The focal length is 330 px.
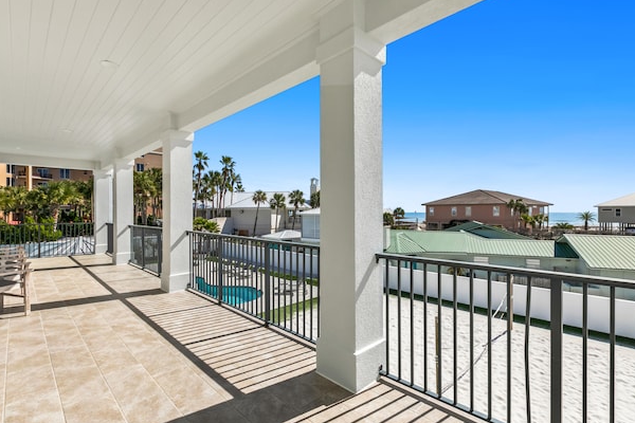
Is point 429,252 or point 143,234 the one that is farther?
point 429,252

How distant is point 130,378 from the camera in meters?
2.37

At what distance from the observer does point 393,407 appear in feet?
6.64

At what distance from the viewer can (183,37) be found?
2853mm

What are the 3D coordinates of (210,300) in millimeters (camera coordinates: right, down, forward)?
(-1516, 1259, 4534)

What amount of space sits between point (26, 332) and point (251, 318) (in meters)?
2.26

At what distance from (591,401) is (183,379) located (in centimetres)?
677

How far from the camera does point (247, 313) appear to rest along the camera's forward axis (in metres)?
3.91

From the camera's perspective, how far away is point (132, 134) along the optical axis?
6508 millimetres

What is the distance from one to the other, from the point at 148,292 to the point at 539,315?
33.3 ft

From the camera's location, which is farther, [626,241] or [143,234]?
[626,241]

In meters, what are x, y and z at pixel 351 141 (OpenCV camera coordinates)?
(0.24, -0.49, 2.27)

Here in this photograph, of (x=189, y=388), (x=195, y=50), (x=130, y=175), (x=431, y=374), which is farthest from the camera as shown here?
(x=130, y=175)

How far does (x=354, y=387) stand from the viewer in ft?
7.27

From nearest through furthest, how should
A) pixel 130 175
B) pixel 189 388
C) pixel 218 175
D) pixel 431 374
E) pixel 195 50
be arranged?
pixel 189 388 → pixel 195 50 → pixel 431 374 → pixel 130 175 → pixel 218 175

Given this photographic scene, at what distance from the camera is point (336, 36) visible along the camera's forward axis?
7.63 ft

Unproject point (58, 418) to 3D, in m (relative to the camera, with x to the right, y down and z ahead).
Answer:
(-1.53, 1.22, 1.88)

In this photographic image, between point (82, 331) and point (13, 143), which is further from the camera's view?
point (13, 143)

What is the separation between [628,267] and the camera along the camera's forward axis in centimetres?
1033

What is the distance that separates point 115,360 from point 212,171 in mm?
31328

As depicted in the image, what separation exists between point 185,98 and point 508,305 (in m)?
4.40

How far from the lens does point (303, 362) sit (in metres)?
2.67

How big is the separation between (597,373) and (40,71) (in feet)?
33.9
